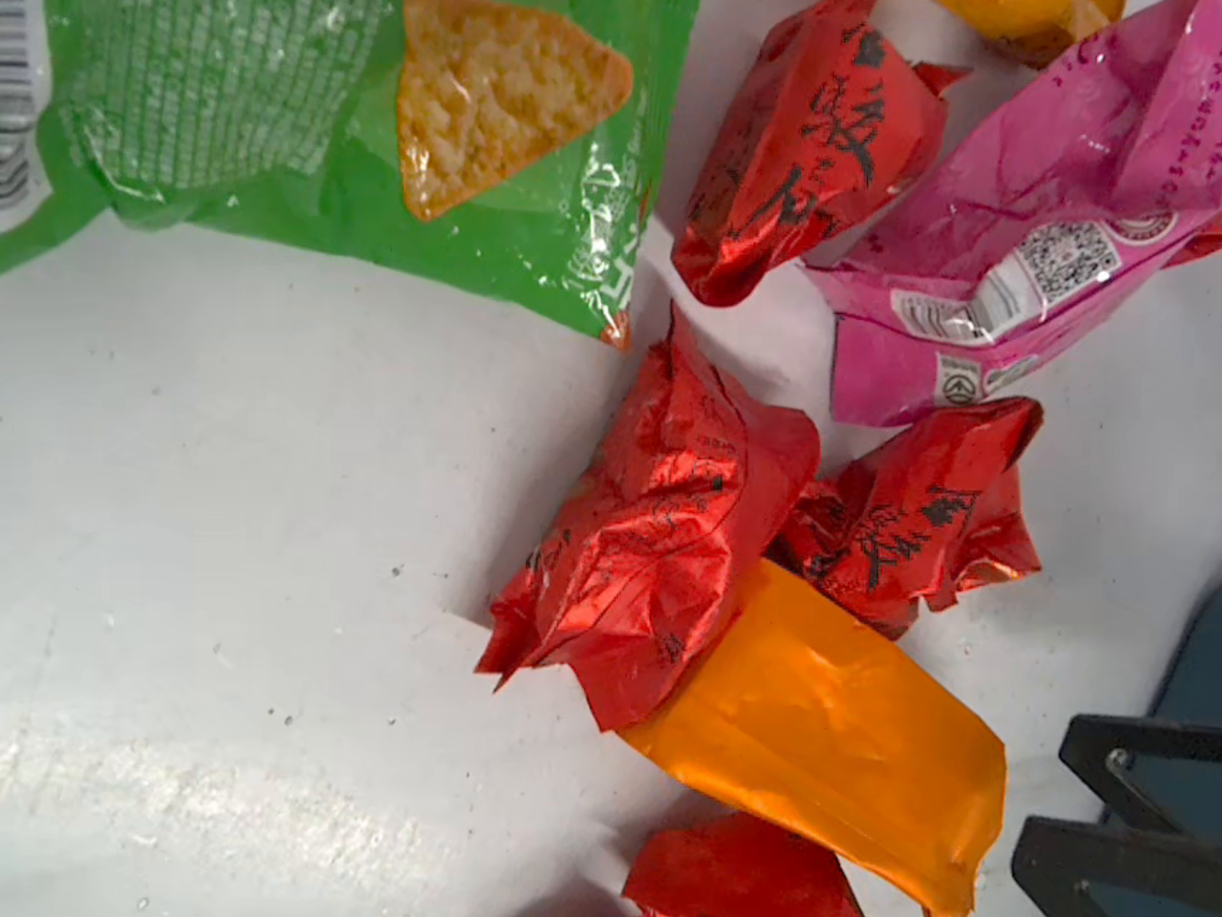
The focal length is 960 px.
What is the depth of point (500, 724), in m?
0.234
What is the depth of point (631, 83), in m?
0.163
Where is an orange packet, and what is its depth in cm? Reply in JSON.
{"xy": [810, 728], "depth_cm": 23.5}
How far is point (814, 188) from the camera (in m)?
0.184
